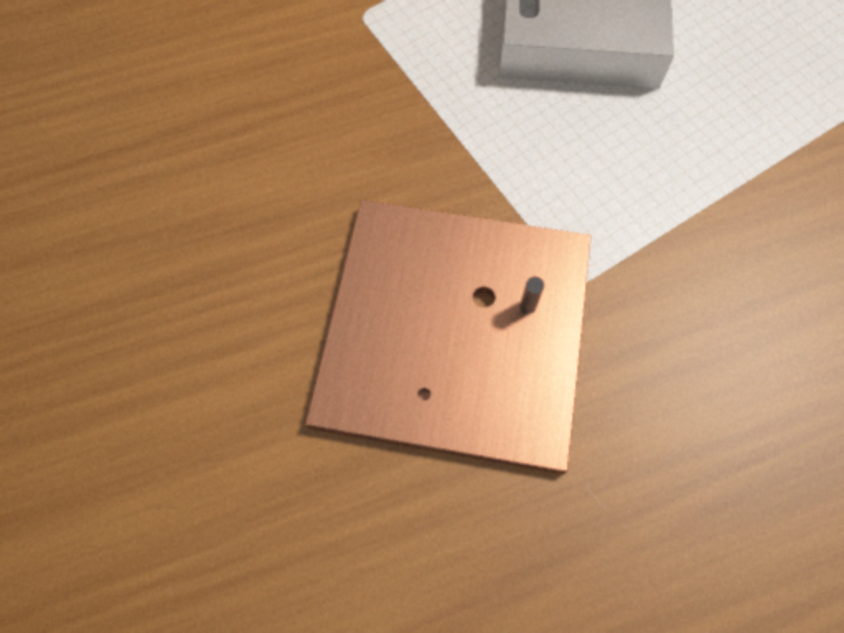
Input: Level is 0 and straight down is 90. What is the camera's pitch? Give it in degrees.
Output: 68
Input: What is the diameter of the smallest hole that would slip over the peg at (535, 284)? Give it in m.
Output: 0.009
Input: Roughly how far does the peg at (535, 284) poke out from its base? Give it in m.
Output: 0.027
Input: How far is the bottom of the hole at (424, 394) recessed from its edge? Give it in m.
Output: 0.007
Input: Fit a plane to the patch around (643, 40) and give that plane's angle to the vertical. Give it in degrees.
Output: 90
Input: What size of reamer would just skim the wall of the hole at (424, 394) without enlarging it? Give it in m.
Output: 0.007
